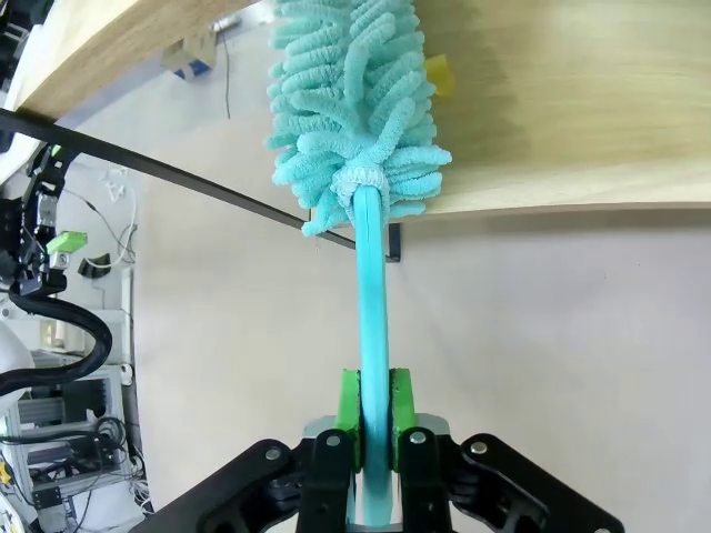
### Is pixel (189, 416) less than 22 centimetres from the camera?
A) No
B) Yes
A) No

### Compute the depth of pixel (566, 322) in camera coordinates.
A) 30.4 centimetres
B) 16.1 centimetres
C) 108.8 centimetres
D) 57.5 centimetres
A) 30.4 centimetres

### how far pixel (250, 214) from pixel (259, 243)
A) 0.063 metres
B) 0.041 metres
B) 0.041 metres

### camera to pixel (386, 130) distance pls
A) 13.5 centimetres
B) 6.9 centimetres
A) 13.5 centimetres

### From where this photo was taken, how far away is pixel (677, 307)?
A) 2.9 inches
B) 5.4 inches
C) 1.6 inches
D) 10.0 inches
D) 10.0 inches

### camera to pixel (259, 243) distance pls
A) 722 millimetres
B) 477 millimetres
B) 477 millimetres

